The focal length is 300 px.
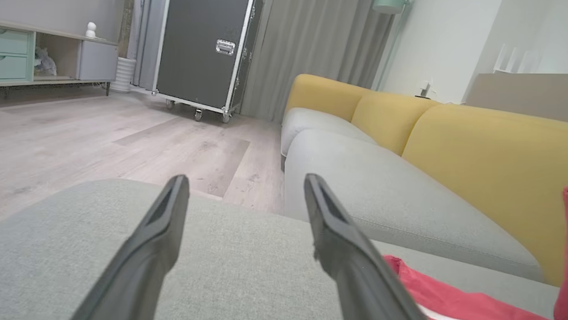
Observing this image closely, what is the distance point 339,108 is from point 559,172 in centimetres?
211.3

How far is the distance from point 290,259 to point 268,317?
103 millimetres

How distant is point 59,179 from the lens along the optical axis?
1.040 m

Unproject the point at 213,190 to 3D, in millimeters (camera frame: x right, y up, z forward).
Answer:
(-336, -144, 1379)

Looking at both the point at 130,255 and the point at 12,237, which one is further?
the point at 12,237

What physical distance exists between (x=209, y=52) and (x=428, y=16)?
1897mm

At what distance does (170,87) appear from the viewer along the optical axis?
2.571 metres

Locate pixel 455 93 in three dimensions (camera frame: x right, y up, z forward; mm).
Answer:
(1063, 415, 1970)

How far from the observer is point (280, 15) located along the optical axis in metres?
3.490

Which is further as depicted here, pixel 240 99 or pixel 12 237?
pixel 240 99

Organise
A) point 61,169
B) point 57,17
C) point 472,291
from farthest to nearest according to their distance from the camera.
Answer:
point 57,17, point 61,169, point 472,291

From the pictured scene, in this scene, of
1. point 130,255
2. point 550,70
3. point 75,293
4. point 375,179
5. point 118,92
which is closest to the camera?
point 130,255

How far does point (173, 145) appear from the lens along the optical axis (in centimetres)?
182.6

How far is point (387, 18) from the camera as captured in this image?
3.543 m

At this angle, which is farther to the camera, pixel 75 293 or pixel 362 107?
pixel 362 107

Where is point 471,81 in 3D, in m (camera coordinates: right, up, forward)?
(1.093, 0.460, 1.864)

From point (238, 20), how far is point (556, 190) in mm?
2307

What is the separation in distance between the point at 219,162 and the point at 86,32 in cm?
205.0

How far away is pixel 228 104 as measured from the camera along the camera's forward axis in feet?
8.639

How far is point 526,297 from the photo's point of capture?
0.448 m

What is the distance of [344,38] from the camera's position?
3.578 meters

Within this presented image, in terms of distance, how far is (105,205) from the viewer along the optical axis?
36.6 centimetres

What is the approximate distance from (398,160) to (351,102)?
152.9 cm
